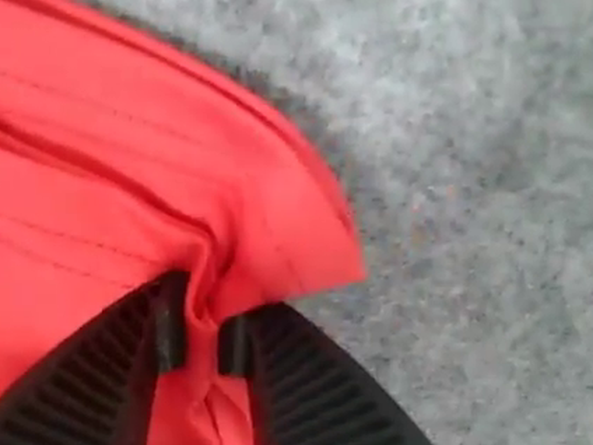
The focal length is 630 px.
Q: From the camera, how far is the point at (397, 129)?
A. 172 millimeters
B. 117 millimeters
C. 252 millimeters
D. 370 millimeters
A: B.
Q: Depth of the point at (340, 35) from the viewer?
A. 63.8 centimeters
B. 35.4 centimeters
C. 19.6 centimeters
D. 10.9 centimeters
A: D.
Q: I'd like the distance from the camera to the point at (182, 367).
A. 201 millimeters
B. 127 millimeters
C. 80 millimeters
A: B.
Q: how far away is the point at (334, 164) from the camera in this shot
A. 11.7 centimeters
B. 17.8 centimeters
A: A.
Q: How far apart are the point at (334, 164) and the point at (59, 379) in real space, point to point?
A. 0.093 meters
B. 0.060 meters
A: B.
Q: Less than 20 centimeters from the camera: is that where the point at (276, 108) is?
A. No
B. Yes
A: B.
